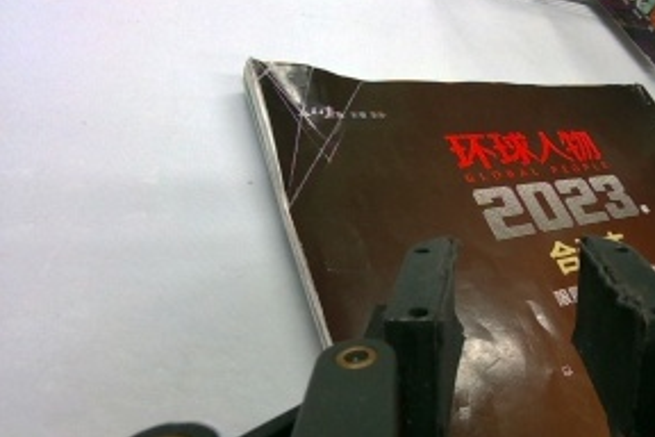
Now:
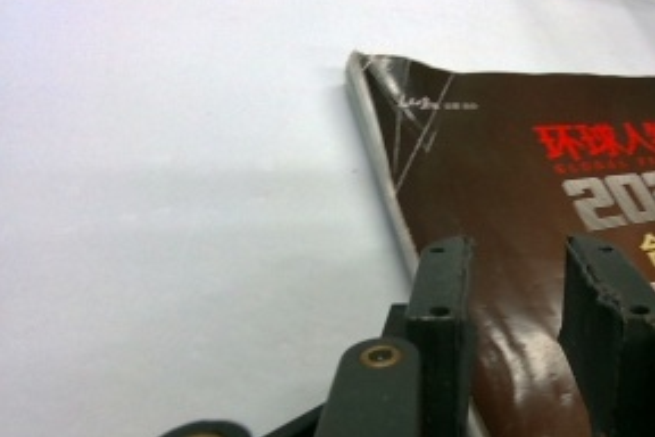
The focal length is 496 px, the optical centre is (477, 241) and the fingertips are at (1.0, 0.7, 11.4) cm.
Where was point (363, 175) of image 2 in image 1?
[260, 187]
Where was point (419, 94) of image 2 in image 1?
[322, 103]
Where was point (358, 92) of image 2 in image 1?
[253, 100]
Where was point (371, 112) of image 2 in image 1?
[266, 121]
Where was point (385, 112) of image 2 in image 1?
[285, 121]
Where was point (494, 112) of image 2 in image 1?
[403, 121]
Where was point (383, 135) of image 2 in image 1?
[276, 145]
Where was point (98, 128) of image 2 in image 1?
out of view
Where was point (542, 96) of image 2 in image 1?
[454, 105]
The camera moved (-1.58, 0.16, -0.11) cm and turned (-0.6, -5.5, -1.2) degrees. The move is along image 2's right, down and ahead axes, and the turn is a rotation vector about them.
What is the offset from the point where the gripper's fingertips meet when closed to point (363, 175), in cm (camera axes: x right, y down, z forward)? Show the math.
Match in image 1: (260, 187)
Lens distortion: small
Without the rotation = (260, 187) rotated by (0.6, 5.5, 1.2) degrees = (316, 180)
Parallax in x = 316 - 363 = -47 px
Pixels from centre = 316 - 477 = -161 px
Depth = (focal length * move right - pixels from centre * move ahead) / parallax = (496 * (-1.58) - (-161) * (-0.11)) / (-47) = (-783.68 - 17.71) / (-47) = -801.39 / (-47) = 17.1 cm
Right of the camera = (x - centre x) * depth / focal length = (363 - 477) * 17.1 / 496 = -3.9 cm
Down from the camera = (y - centre y) * depth / focal length = (175 - 241) * 17.1 / 496 = -2.3 cm
Offset = (right, down, depth) - fingertips = (-3.9, -2.3, 17.1) - (1.0, 0.7, 11.4) = (-4.9, -3.0, 5.7) cm
Between the fingers? no
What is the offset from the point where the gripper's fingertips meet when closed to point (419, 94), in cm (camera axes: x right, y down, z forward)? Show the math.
Match in image 1: (322, 103)
Lens distortion: small
Without the rotation = (322, 103) rotated by (0.6, 5.5, 1.2) degrees = (375, 98)
Parallax in x = 375 - 419 = -44 px
Pixels from centre = 375 - 477 = -102 px
Depth = (focal length * move right - pixels from centre * move ahead) / parallax = (496 * (-1.58) - (-102) * (-0.11)) / (-44) = (-783.68 - 11.22) / (-44) = -794.9 / (-44) = 18.1 cm
Right of the camera = (x - centre x) * depth / focal length = (419 - 477) * 18.1 / 496 = -2.1 cm
Down from the camera = (y - centre y) * depth / focal length = (94 - 241) * 18.1 / 496 = -5.4 cm
Offset = (right, down, depth) - fingertips = (-2.1, -5.4, 18.1) - (1.0, 0.7, 11.4) = (-3.1, -6.1, 6.7) cm
Between the fingers? no
